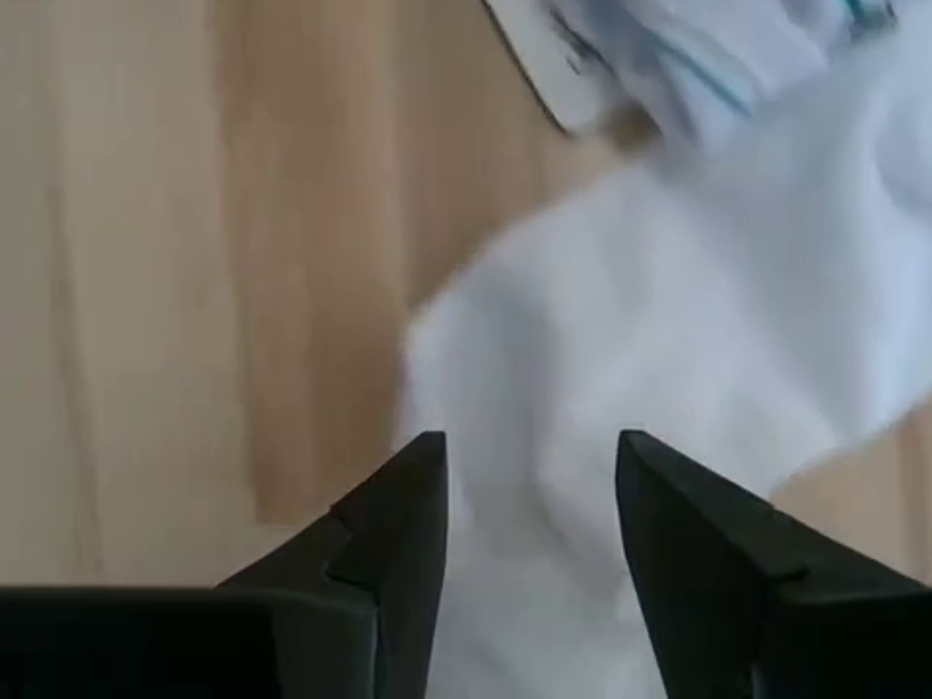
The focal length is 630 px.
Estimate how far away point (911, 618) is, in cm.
4.2
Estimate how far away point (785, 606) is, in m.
0.057
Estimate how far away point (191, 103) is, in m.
0.158
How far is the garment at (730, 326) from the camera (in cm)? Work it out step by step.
True size ≈ 8.2 cm
Opposite edges: (588, 191), (853, 442)
Size in pixels = √((853 − 588)² + (442 − 191)²) = 365 px
Distance = focal length × true size / size in pixels = 630 × 8.2 / 365 = 14.2 cm
